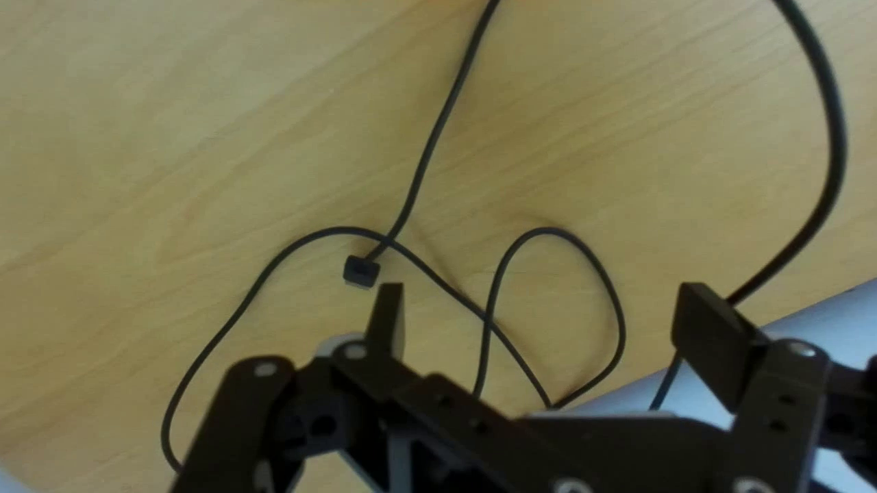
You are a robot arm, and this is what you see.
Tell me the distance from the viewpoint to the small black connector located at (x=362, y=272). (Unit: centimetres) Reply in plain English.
The small black connector located at (x=362, y=272) lies at roughly 22.8 centimetres from the camera.
